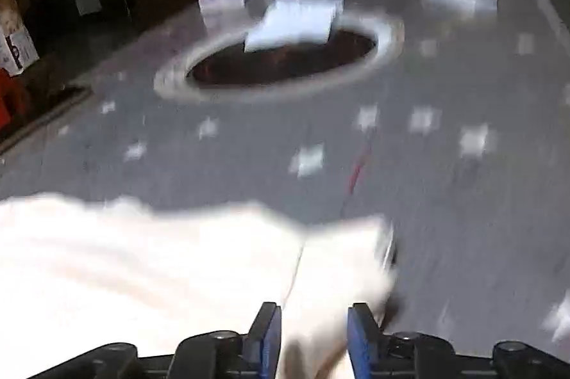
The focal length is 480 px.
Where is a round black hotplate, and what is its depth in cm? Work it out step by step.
Location: (228, 68)
Edges: (188, 72), (374, 48)
Size in the image = sqrt((374 - 188)^2 + (72 - 48)^2) = 188 px
Actual size: about 22.8 cm
Distance = focal length * actual size / size in the image = 480 * 22.8 / 188 = 58.2 cm
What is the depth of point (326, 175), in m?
0.326
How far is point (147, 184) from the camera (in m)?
0.355
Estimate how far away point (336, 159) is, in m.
0.340
